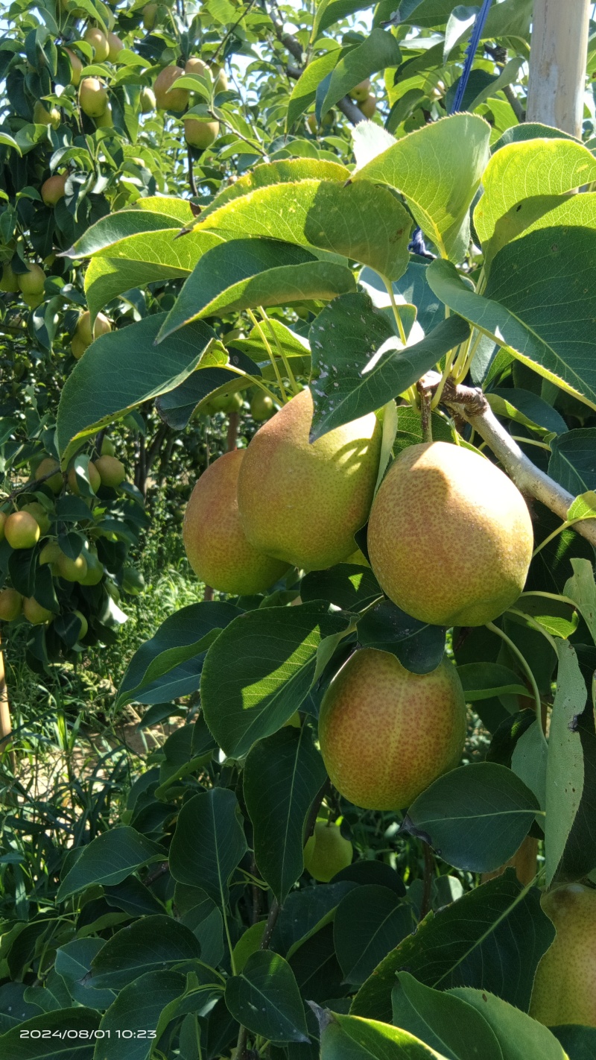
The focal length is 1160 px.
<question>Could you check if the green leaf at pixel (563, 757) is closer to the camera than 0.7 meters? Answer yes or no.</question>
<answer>Yes</answer>
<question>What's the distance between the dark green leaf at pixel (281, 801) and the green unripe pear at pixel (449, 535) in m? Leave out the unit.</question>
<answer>0.197</answer>
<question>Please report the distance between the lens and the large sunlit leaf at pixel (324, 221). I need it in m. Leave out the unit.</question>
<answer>0.481</answer>
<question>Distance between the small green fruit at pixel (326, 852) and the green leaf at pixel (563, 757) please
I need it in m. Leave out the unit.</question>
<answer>0.414</answer>
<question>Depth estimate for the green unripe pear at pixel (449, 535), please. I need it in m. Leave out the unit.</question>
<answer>0.494</answer>
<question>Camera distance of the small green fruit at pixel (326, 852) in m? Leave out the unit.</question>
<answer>0.877</answer>
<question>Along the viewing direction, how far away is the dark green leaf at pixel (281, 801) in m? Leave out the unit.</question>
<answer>0.611</answer>
